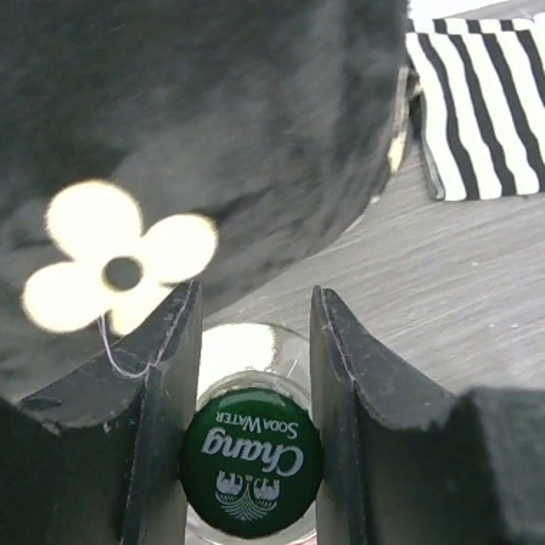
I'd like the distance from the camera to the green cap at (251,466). Maybe 10.2 cm.
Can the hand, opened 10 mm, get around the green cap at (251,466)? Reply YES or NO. NO
